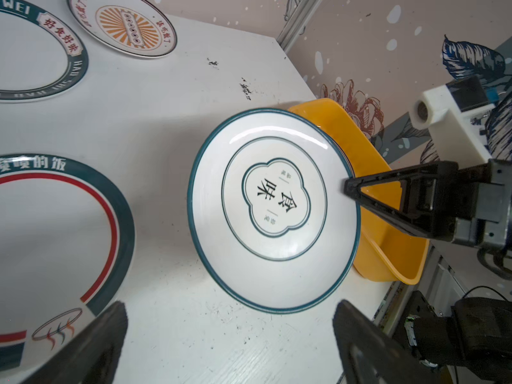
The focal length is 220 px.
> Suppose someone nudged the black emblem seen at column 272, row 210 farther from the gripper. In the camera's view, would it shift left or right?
Right
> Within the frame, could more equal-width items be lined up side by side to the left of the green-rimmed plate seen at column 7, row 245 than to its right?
No
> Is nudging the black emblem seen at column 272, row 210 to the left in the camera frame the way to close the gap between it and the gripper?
Yes
